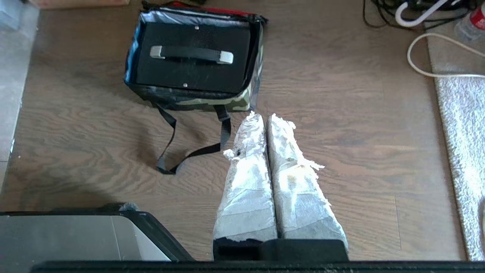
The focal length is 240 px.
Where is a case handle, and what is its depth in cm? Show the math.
Location: (160, 51)
Edge pixels: (150, 50), (233, 57)
Apparent span = sqrt((233 - 150)^2 + (57 - 50)^2) = 83 px
Actual span: about 20.1 cm
Depth = focal length * actual span / apparent span = 240 * 20.1 / 83 = 58.1 cm
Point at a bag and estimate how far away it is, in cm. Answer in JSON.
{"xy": [194, 58], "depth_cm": 56.6}
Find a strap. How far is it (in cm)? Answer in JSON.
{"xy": [214, 148], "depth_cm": 66.0}
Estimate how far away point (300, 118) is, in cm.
67.9
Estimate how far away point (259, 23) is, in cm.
56.4
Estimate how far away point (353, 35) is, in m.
0.72
